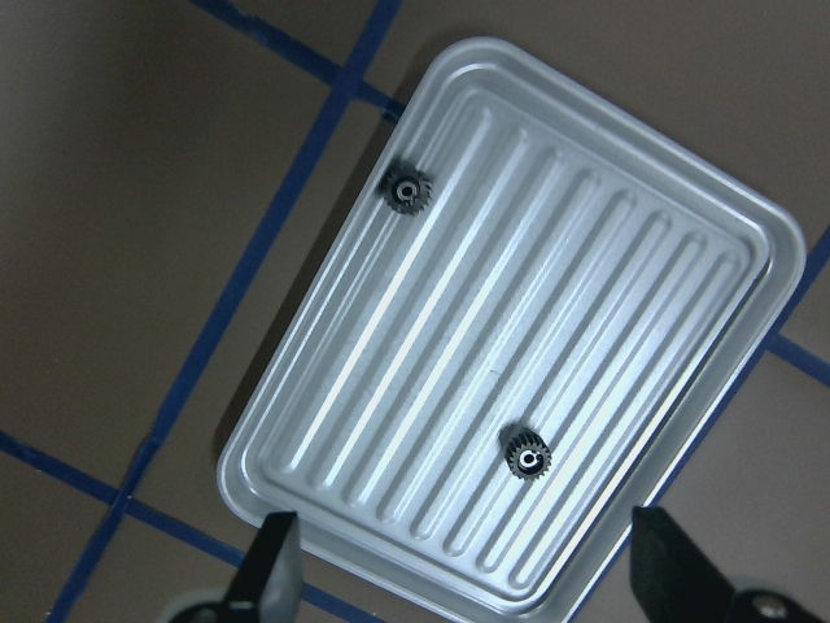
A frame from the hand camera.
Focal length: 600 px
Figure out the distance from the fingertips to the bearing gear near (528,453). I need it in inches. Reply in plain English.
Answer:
The bearing gear near (528,453) sits 5.8 inches from the gripper's fingertips.
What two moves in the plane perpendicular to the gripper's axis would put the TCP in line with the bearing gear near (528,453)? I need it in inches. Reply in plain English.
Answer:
The alignment correction needed for the bearing gear near (528,453) in the end effector's frame is 1.7 inches right and 1.1 inches down.
